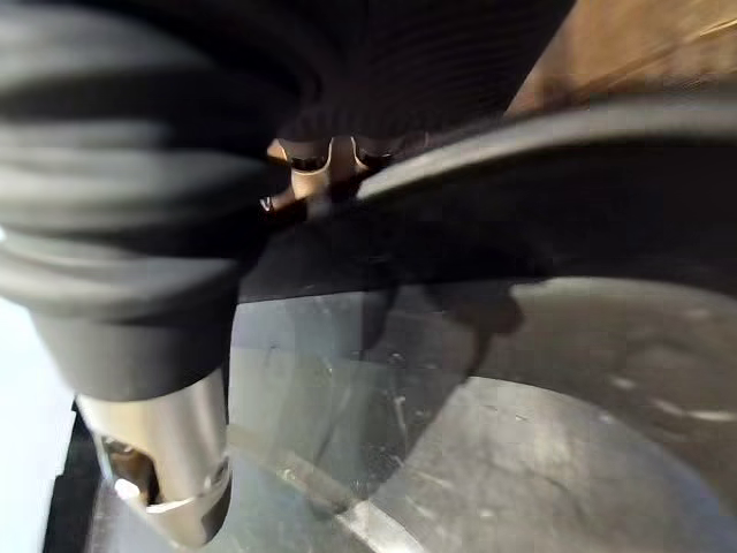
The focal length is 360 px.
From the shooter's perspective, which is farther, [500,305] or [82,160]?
[500,305]

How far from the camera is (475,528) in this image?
0.062m

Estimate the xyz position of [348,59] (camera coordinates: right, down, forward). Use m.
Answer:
(0.000, -0.038, 0.058)

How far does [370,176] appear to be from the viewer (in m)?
0.070

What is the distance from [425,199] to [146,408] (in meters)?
0.060

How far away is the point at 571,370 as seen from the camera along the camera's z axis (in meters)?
0.061

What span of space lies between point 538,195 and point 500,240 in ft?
0.036

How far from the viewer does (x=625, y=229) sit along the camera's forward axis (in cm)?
5.8

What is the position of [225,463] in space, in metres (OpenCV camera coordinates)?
(-0.026, 0.035, 0.075)

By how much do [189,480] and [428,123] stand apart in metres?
0.088

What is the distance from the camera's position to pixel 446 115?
0.079m

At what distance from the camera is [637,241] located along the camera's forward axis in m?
0.058

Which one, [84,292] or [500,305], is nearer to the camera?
[84,292]

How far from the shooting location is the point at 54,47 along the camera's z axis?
35 mm

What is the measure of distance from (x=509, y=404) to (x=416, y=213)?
0.128 feet

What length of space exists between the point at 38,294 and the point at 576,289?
82 millimetres

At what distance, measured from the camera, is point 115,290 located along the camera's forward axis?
48mm

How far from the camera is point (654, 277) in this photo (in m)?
0.061

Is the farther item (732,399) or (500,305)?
(500,305)

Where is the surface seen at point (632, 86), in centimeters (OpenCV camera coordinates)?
(4.1, -3.0, 5.3)

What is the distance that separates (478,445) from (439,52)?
0.070 m
